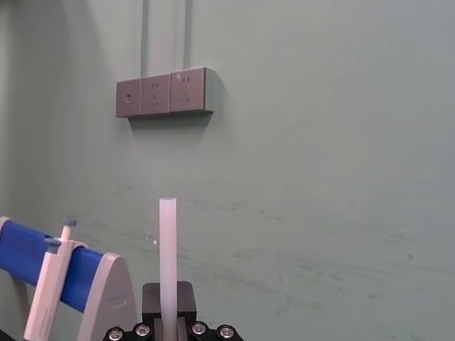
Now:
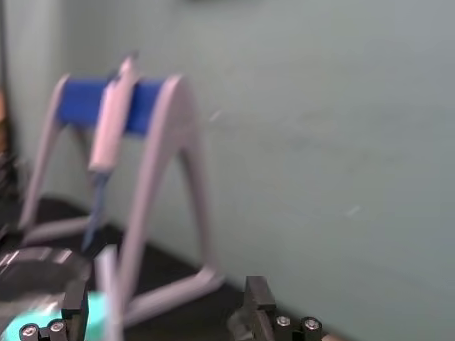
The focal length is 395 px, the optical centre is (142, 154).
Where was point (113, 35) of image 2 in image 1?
[58, 150]
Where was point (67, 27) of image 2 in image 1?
[13, 133]
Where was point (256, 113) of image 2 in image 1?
[193, 248]
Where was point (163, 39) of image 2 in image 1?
[106, 162]
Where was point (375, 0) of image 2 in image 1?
[295, 162]
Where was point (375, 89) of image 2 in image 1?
[299, 241]
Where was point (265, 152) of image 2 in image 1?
[201, 287]
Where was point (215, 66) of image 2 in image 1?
[155, 196]
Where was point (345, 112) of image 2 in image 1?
[274, 259]
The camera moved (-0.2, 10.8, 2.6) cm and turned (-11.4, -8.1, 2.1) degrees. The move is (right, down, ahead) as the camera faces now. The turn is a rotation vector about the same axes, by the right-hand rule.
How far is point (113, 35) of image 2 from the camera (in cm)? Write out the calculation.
Match in image 1: (58, 150)
Lens distortion: small
Corrected for the turn = (58, 150) rotated by (11.4, 8.1, -2.1) degrees = (113, 73)
Parallax in y = 73 - 35 = 38 px
Pixels from centre = 73 - 154 = -81 px
Depth = (focal length * move down - pixels from centre * move ahead) / parallax = (395 * 10.8 - (-81) * 2.6) / 38 = (4266 - (-210.6)) / 38 = 4476.6 / 38 = 117.8 cm
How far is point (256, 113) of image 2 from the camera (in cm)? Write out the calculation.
Match in image 1: (193, 248)
Lens distortion: small
Corrected for the turn = (193, 248) rotated by (11.4, 8.1, -2.1) degrees = (251, 166)
Parallax in y = 166 - 113 = 53 px
Pixels from centre = 166 - 154 = 12 px
Depth = (focal length * move down - pixels from centre * move ahead) / parallax = (395 * 10.8 - 12 * 2.6) / 53 = (4266 - 31.2) / 53 = 4234.8 / 53 = 79.9 cm
